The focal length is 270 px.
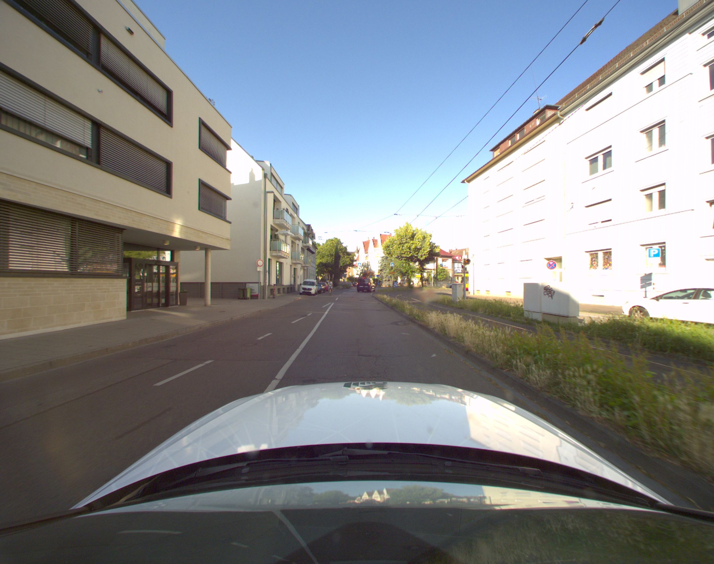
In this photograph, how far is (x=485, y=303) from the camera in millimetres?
13441

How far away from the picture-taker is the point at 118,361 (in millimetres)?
5626

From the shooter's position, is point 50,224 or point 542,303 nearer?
point 50,224

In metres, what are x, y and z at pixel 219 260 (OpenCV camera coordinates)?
(-12.19, -1.72, 22.85)

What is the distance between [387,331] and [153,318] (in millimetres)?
9439

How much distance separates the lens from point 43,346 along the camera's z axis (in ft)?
20.2

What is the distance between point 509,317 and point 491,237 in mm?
18560

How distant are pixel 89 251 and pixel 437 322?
37.6 ft

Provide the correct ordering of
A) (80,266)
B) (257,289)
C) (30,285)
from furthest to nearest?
1. (257,289)
2. (80,266)
3. (30,285)

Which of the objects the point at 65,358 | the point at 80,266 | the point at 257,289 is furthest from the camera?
the point at 257,289

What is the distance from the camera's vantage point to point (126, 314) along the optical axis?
10.0 meters

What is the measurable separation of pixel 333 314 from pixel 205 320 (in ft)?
17.3

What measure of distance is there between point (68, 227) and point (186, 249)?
7842mm

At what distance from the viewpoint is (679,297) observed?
9.48 m

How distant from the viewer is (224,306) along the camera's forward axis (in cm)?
1548

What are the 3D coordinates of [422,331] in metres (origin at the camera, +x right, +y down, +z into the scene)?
(1.91, 1.58, 8.47)

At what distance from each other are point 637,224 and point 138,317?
24.6 metres

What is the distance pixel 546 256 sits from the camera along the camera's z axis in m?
20.3

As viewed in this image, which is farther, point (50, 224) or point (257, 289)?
point (257, 289)

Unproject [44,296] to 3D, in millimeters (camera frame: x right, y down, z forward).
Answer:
(-8738, 445, 7354)

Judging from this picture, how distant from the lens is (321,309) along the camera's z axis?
1501 cm

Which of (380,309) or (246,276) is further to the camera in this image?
(246,276)

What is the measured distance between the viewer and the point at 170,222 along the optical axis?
37.0 feet
